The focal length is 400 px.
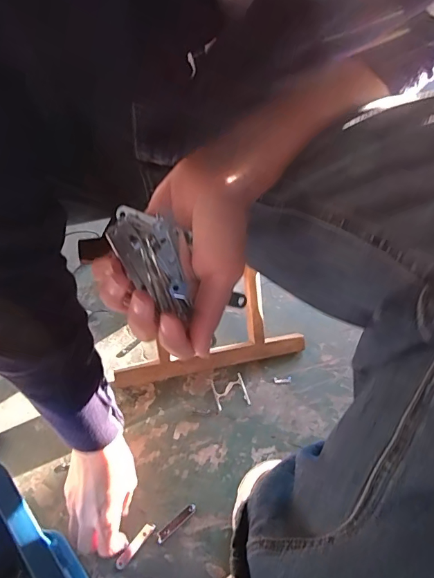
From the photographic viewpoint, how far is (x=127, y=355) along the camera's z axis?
24.33 inches

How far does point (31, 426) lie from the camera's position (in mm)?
539

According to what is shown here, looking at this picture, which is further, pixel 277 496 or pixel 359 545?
pixel 277 496

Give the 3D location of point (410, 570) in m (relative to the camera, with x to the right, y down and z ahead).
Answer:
(0.098, 0.142, 0.200)

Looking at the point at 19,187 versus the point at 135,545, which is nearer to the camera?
the point at 19,187

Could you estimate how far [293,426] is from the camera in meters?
0.56

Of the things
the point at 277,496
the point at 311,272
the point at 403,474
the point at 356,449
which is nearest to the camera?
the point at 403,474

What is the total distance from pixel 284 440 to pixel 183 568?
19.6cm

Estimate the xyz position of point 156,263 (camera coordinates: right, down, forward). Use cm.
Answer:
(-3.5, -1.5, 23.2)

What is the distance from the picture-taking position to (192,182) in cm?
23.5

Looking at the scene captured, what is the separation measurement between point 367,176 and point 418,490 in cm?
16.3

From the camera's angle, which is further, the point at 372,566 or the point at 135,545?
the point at 135,545

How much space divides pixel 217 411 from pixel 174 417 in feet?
0.20

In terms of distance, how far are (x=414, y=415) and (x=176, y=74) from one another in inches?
10.36

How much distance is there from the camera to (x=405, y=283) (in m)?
0.18

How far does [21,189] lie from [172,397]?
40.3cm

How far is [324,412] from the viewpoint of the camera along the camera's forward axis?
0.58 metres

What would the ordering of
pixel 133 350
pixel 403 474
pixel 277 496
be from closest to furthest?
pixel 403 474, pixel 277 496, pixel 133 350

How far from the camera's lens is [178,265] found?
0.24 m

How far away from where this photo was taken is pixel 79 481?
382mm

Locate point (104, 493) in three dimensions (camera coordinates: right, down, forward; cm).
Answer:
(-10.6, 19.3, 37.5)

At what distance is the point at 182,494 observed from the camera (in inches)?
19.42

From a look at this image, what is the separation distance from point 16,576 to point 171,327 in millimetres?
387
